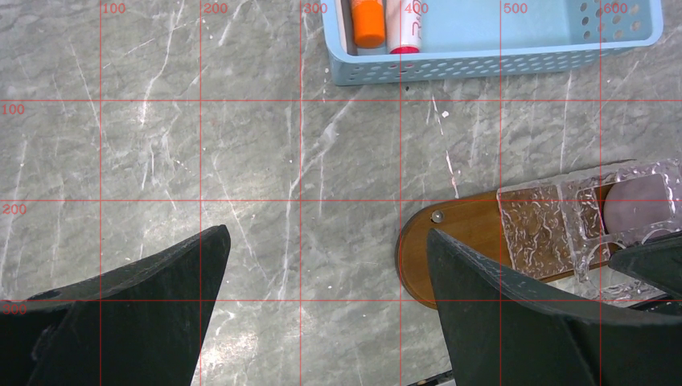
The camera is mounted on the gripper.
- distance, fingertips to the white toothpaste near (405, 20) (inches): 10
